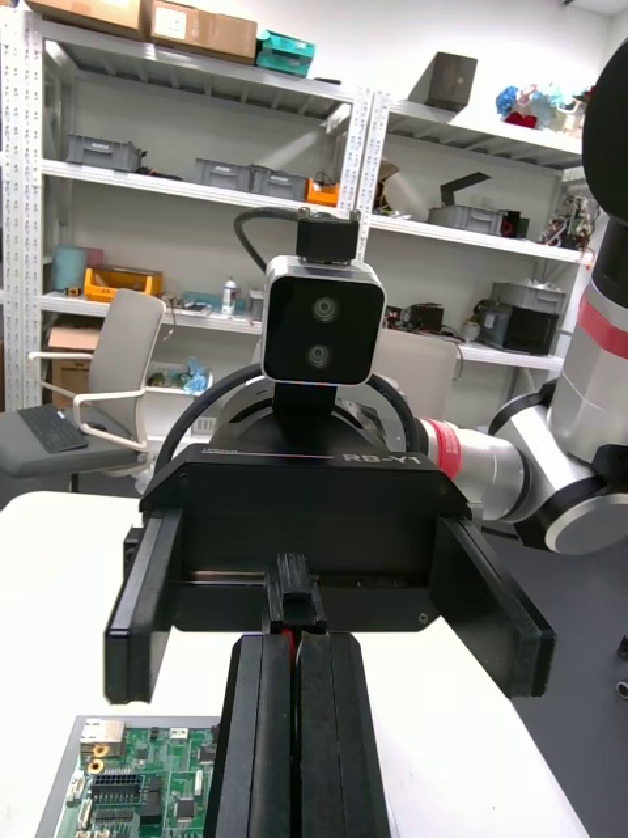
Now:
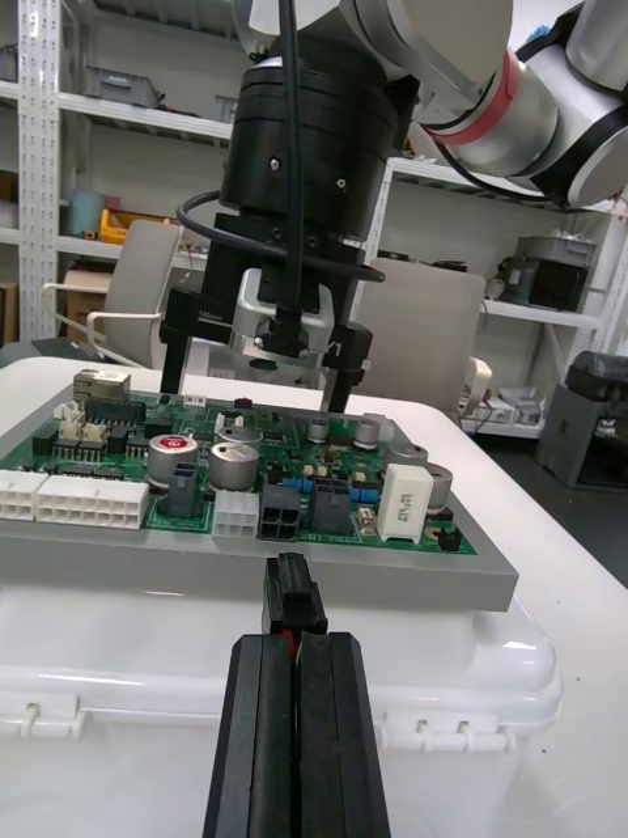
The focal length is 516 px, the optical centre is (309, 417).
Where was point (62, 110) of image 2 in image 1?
[45, 175]
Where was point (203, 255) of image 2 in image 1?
[186, 311]
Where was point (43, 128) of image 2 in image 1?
[27, 193]
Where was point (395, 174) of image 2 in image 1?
[371, 230]
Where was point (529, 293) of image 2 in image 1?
[503, 338]
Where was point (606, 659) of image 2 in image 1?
out of view
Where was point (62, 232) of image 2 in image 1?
[45, 290]
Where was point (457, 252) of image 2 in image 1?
[433, 294]
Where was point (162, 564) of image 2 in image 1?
out of view
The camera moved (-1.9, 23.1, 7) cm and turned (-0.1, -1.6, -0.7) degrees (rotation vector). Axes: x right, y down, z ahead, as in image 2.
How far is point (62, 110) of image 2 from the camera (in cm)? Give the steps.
In image 1: (45, 175)
Lens distortion: small
With the camera's turn undone = (45, 175) rotated by (0.1, 1.6, 0.7) degrees = (66, 174)
Disparity in y = 174 - 110 = 64 px
Pixels from centre = 174 - 417 = -243 px
Depth = (focal length · move down - pixels from centre · move ahead) / disparity = (516 · 23.1 - (-243) · 7) / 64 = (11919.6 - (-1701)) / 64 = 13620.6 / 64 = 212.8 cm
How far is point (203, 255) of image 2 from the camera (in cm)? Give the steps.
In image 1: (186, 311)
Lens distortion: small
With the camera's turn undone = (186, 311) rotated by (0.1, 1.6, 0.7) degrees = (202, 309)
Disparity in y = 309 - 255 = 54 px
Pixels from centre = 309 - 417 = -108 px
Depth = (focal length · move down - pixels from centre · move ahead) / disparity = (516 · 23.1 - (-108) · 7) / 54 = (11919.6 - (-756)) / 54 = 12675.6 / 54 = 234.7 cm
